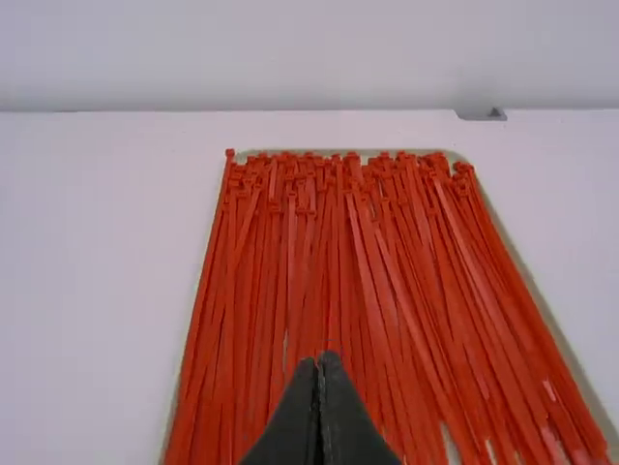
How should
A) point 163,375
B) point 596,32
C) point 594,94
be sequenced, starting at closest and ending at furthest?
point 163,375, point 596,32, point 594,94

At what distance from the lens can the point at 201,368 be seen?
245 millimetres

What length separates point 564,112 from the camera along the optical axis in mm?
519

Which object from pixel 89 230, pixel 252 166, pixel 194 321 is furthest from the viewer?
pixel 252 166

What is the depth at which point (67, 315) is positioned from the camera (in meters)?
0.28

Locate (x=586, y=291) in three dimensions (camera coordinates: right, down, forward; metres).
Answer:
(0.217, 0.044, 0.302)

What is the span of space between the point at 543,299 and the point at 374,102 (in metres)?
0.35

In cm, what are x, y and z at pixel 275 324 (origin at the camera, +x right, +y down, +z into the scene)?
(-3.1, 6.3, 27.2)

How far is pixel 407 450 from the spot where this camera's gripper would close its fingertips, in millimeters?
157

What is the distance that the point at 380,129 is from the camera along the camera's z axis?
0.48 meters

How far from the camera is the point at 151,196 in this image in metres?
0.38

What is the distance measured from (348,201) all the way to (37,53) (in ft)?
1.45

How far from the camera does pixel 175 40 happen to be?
467mm

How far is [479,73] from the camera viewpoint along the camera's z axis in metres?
0.51

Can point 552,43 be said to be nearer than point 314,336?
No

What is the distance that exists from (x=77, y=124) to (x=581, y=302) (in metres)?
0.57

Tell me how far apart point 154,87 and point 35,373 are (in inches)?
15.40

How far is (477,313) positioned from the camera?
277mm

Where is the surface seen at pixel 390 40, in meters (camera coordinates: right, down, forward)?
(0.093, -0.250, 0.480)

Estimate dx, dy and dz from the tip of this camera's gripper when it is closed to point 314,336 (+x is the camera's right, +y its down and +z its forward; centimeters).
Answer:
(-0.3, 3.5, 16.8)

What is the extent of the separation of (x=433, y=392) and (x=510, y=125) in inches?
15.58

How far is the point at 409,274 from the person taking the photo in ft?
0.99

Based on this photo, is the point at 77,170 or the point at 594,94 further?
the point at 594,94

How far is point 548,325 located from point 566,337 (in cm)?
1.3

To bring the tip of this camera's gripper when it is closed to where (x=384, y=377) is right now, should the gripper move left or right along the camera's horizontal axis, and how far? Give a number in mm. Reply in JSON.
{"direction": "right", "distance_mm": 43}

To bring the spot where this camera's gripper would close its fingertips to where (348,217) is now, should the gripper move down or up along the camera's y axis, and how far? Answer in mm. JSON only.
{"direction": "up", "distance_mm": 52}

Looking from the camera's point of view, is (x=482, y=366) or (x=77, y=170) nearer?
(x=482, y=366)
